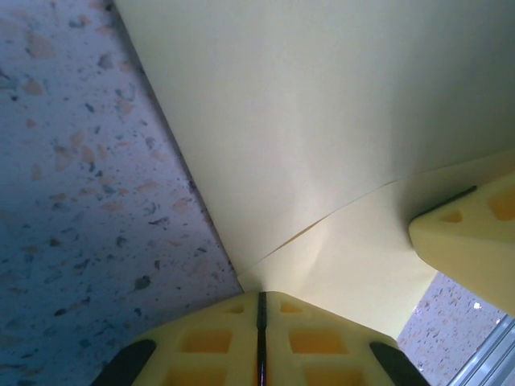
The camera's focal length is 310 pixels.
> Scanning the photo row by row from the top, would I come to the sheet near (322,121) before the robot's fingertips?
yes
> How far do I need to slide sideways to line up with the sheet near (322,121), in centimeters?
1.6 cm right
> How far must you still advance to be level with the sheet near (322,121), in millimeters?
approximately 16 mm
